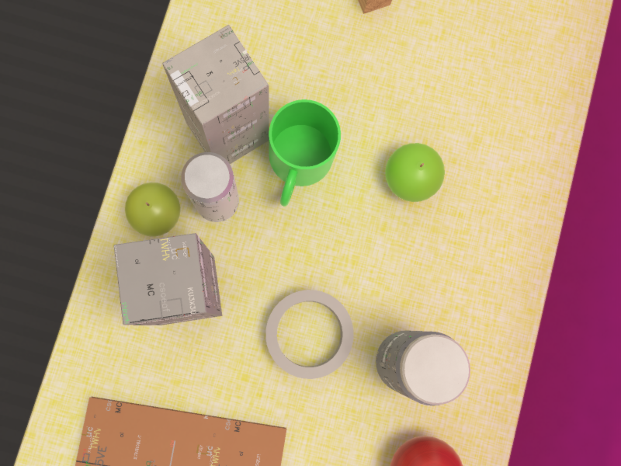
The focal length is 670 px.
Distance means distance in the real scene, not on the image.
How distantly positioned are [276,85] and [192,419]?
41.3 centimetres

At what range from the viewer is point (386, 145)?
32.76 inches

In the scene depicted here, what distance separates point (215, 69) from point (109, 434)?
424 mm

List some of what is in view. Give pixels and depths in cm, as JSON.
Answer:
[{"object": "mug", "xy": [303, 144], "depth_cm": 82.2}, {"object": "can", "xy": [210, 186], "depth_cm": 67.6}, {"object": "box", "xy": [221, 95], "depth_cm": 62.9}]

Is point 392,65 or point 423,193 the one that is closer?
point 423,193

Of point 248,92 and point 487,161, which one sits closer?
point 248,92

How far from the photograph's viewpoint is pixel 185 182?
67.5cm

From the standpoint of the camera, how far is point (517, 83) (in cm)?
85.4

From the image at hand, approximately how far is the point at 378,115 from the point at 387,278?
0.204 m

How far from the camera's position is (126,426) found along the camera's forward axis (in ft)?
2.486

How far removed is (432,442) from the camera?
73.2 centimetres

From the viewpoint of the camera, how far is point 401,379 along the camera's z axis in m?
0.661

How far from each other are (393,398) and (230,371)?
19.4 cm

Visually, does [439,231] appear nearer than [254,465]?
No

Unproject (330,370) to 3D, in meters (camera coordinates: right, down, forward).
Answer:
(0.023, 0.157, 0.766)

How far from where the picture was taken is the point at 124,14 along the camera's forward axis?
1736mm

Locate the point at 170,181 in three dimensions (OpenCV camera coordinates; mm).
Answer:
(-169, -62, 809)

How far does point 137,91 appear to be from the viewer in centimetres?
171.0
